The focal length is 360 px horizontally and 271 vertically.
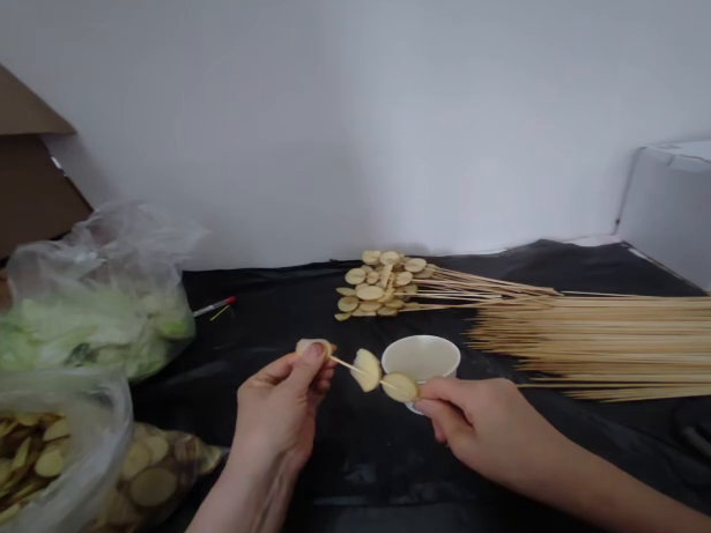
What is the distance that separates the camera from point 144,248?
18.36 inches

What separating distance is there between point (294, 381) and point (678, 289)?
1.812 ft

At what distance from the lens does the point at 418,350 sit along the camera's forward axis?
1.153 ft

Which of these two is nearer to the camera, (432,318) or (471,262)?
(432,318)

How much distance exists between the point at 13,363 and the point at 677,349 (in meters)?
0.69

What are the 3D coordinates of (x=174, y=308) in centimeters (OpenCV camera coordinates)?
(-23.7, 7.4, 49.4)

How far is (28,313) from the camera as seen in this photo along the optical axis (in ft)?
1.29

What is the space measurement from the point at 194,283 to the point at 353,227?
0.35 metres

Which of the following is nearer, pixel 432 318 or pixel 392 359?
pixel 392 359

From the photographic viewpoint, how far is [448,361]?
0.33 m

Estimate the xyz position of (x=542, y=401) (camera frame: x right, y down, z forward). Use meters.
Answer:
(0.188, 0.180, 0.350)

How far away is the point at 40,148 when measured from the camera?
1.837 feet

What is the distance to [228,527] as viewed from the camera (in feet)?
0.75

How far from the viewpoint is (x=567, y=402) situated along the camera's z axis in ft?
1.12

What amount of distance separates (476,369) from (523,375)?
50 millimetres

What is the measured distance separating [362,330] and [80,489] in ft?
1.10

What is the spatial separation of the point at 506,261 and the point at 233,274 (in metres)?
0.53

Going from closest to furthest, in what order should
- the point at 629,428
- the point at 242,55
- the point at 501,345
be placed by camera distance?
the point at 629,428 → the point at 501,345 → the point at 242,55

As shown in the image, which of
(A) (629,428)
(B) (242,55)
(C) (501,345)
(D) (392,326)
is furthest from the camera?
(B) (242,55)

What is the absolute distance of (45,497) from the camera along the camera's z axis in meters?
0.24

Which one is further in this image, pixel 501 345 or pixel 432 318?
pixel 432 318

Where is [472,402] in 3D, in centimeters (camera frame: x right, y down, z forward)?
(7.9, 12.2, 23.9)

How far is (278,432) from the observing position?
258 mm
